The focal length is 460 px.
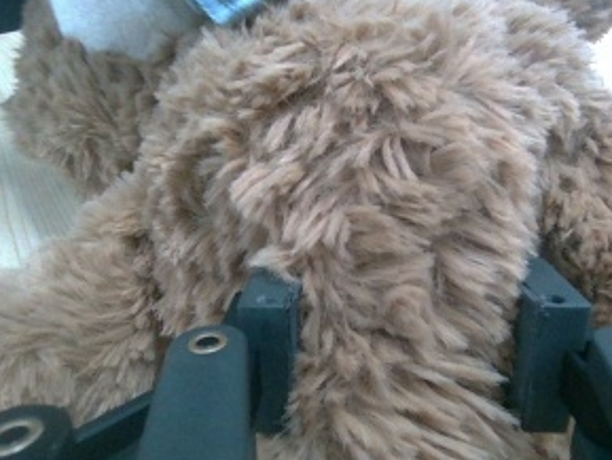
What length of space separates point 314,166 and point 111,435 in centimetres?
4.9

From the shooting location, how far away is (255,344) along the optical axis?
7.3 centimetres

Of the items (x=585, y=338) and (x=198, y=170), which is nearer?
(x=585, y=338)

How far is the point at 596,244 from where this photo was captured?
8.2 centimetres

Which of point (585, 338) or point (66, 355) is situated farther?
point (66, 355)

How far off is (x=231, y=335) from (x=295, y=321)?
0.011 m

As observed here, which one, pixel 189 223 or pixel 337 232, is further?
pixel 189 223

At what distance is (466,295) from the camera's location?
0.073 metres

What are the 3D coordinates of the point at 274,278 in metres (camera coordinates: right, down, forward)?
(-0.005, 0.008, 0.078)

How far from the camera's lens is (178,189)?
9.5 cm

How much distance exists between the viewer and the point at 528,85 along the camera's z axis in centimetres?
8.2

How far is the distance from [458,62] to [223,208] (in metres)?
0.050

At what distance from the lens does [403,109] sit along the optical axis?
0.252 feet

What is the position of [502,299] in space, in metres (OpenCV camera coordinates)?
(0.032, 0.012, 0.073)

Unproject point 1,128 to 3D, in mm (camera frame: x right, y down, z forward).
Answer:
(-185, -62, 301)

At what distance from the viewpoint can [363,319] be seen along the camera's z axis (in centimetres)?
7.5

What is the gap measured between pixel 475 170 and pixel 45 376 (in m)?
0.093

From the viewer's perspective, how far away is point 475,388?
0.074m

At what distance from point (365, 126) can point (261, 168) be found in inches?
0.76

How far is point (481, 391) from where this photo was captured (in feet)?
0.242
